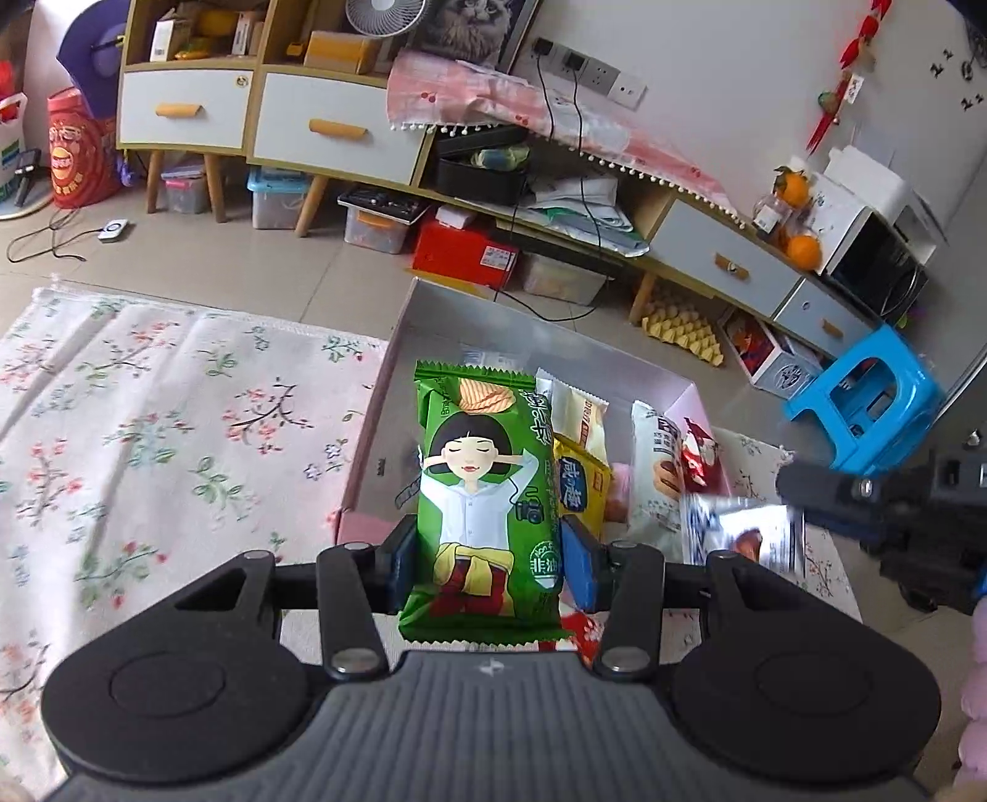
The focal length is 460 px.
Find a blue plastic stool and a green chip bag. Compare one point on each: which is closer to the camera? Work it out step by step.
Blue plastic stool: pixel (868, 443), depth ≈ 95.6 cm
Green chip bag: pixel (488, 524), depth ≈ 13.5 cm
Compare the depths: 13.5 < 95.6
Closer: green chip bag
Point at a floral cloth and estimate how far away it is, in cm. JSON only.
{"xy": [169, 438], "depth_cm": 21.6}
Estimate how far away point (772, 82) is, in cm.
82.7
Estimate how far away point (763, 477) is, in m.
0.400
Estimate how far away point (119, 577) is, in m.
0.158
